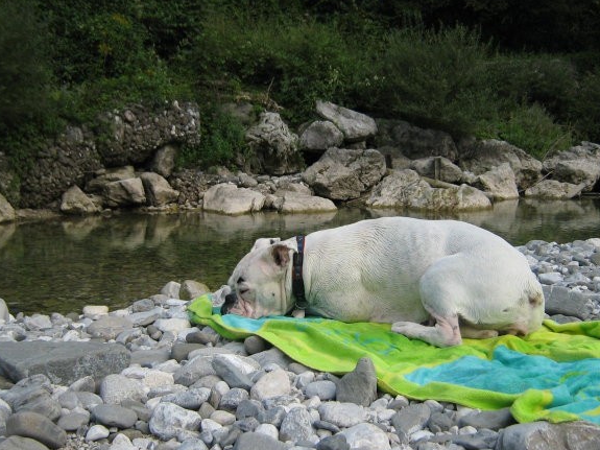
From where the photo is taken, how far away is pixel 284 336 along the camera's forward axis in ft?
15.1

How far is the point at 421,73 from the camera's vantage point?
811 inches

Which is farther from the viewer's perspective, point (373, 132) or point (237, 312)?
point (373, 132)

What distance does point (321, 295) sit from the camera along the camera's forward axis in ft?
17.3

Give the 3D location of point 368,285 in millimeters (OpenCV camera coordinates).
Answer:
(553, 486, 5196)

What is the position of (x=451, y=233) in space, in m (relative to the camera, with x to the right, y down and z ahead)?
(1.19, 0.07, 5.09)

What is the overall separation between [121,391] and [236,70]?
18.6 meters

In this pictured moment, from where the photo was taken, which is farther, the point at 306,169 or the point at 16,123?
the point at 306,169

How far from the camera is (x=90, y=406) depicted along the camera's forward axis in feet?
11.6

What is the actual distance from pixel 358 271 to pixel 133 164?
1326cm

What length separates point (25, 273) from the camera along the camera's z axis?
8967 mm

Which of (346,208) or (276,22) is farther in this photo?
(276,22)

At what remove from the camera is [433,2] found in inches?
1164

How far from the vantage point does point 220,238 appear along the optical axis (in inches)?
459

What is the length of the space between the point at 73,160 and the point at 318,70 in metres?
9.05

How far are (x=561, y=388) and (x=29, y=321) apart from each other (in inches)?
190

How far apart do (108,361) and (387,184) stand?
13.8m

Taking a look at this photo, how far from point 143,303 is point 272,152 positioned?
12206 mm

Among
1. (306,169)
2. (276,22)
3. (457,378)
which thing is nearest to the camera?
(457,378)

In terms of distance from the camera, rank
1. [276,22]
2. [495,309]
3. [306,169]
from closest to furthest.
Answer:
[495,309] → [306,169] → [276,22]

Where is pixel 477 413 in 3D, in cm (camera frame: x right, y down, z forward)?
(94, 100, 343)

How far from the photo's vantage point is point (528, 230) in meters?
12.5

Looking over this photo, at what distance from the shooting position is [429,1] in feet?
96.2
